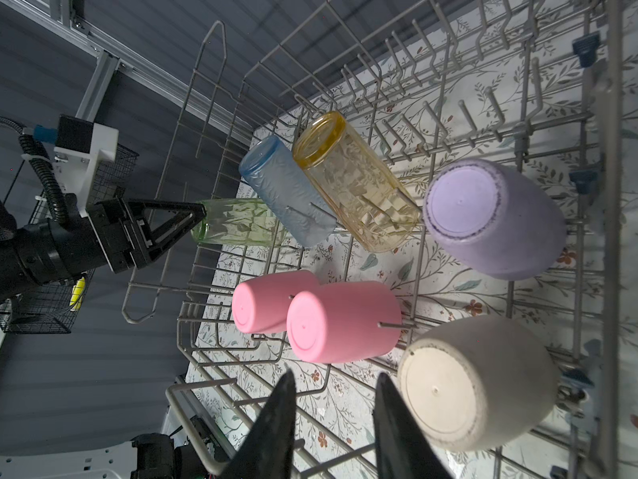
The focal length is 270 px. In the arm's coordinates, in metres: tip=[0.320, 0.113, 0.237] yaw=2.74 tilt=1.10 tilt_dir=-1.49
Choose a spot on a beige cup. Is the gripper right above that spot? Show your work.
Beige cup: pixel (475, 382)
Where the gripper would land: (436, 383)
Gap right in the picture ≈ 0.020 m
Gap up in the picture ≈ 0.001 m
Picture right, in the arm's axes = (cos(yaw), sin(yaw)) = (cos(2.74), sin(2.74)) = (-0.920, 0.391)
Picture up, in the arm's axes = (-sin(yaw), cos(yaw)) = (-0.391, -0.920)
Move = gap right * picture right + gap up * picture up = 0.020 * (-0.920, 0.391) + 0.001 * (-0.391, -0.920) = (-0.019, 0.007) m
Goal = tip + move = (0.320, 0.113) + (-0.019, 0.007) = (0.301, 0.120) m
Length of the move = sqrt((-0.019)^2 + 0.007^2) = 0.02025 m
Lined up (within 0.02 m)? 0.02025 >= 0.02, so no
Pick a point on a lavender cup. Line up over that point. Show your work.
Lavender cup: pixel (495, 219)
Where the gripper would land: (436, 383)
Gap right in the picture ≈ 0.047 m
Gap up in the picture ≈ 0.079 m
Picture right, in the arm's axes = (cos(yaw), sin(yaw)) = (cos(2.74), sin(2.74)) = (-0.920, 0.391)
Picture up, in the arm's axes = (-sin(yaw), cos(yaw)) = (-0.391, -0.920)
Move = gap right * picture right + gap up * picture up = 0.047 * (-0.920, 0.391) + 0.079 * (-0.391, -0.920) = (-0.074, -0.054) m
Goal = tip + move = (0.320, 0.113) + (-0.074, -0.054) = (0.246, 0.059) m
Length of the move = sqrt((-0.074)^2 + (-0.054)^2) = 0.092 m
Lined up to begin with (within 0.02 m)? 0.092 >= 0.02, so no
